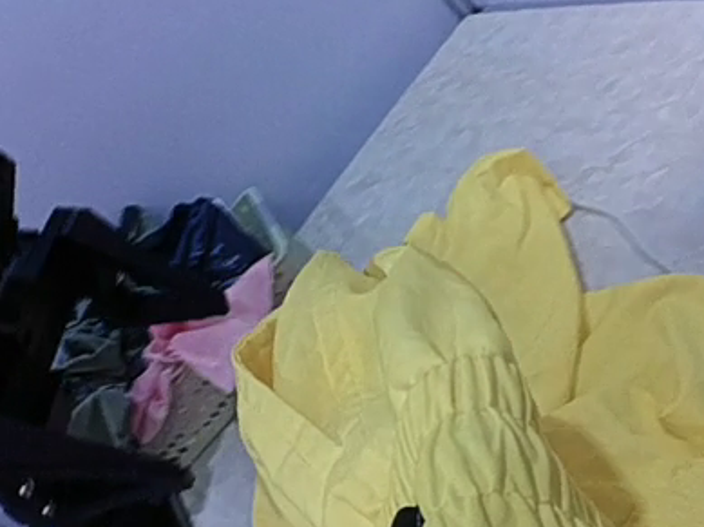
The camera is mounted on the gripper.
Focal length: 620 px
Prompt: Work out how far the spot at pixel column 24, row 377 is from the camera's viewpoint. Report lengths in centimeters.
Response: 24 centimeters

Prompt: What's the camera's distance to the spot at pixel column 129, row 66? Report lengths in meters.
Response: 0.69 meters

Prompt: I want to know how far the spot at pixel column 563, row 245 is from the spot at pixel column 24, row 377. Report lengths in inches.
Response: 14 inches

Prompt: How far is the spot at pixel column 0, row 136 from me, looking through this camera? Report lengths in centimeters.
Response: 64 centimeters

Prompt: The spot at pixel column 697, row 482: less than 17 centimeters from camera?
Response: No

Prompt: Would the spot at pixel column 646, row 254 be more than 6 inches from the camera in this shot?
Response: Yes

